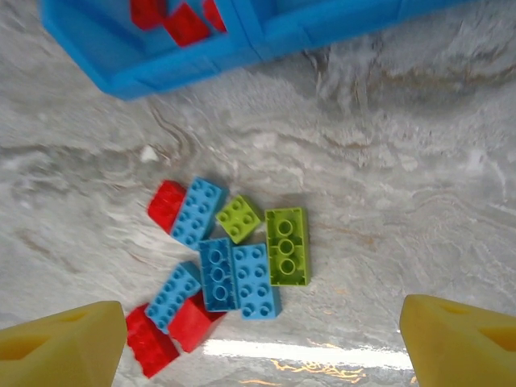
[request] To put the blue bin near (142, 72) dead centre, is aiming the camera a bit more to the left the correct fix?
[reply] yes
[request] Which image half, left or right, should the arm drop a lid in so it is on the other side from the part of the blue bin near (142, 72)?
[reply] right
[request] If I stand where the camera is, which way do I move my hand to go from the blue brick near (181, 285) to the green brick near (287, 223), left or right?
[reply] right
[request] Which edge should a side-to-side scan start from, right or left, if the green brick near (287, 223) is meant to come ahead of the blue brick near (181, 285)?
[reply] right
